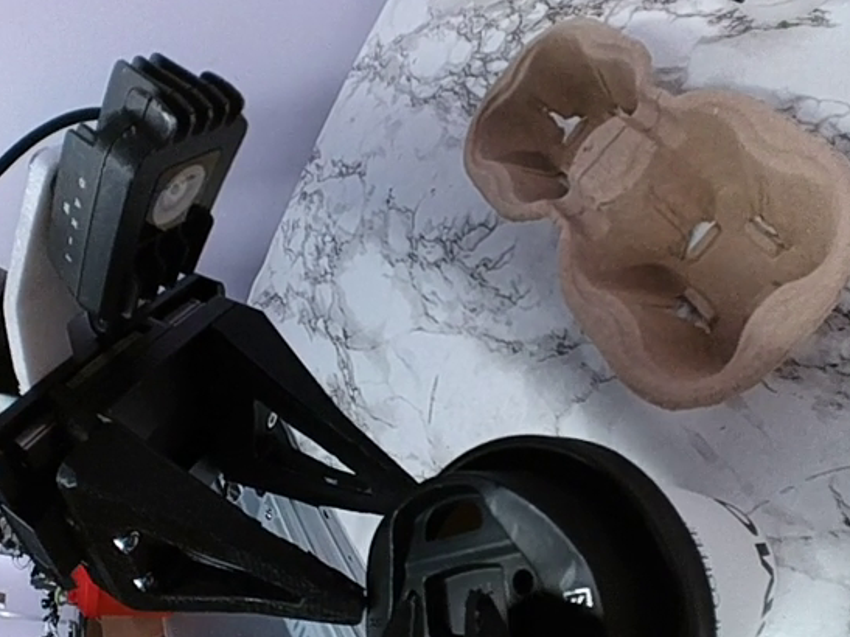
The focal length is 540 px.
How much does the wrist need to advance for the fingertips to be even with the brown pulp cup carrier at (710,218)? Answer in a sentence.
The forward distance from the fingertips along the gripper's axis to the brown pulp cup carrier at (710,218) is 5.5 in.
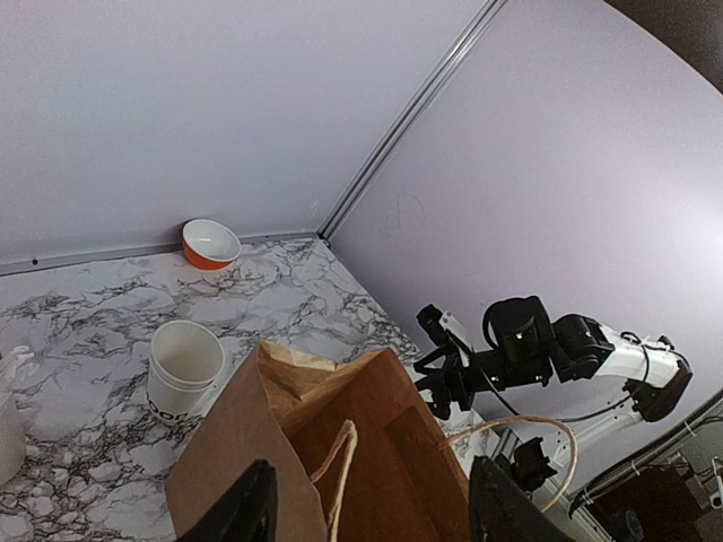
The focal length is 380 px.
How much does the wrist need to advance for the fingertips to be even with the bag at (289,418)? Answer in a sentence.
The forward distance from the fingertips along the gripper's axis to the bag at (289,418) is 6.0 in.
